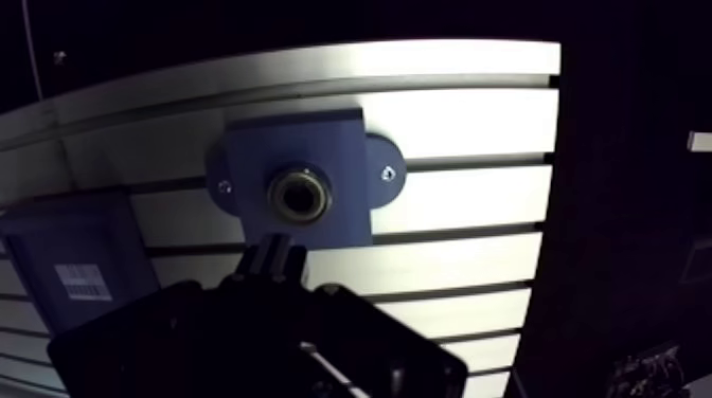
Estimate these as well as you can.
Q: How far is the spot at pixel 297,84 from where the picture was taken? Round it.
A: About 9 inches.
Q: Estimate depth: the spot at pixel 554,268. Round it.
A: About 57 inches.
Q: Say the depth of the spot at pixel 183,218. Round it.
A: About 10 inches.
